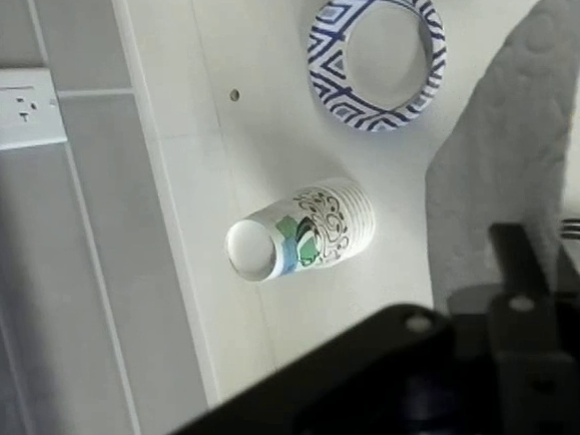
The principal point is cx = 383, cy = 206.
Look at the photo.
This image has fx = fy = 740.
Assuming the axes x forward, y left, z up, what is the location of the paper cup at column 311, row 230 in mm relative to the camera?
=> 698, 71, -23
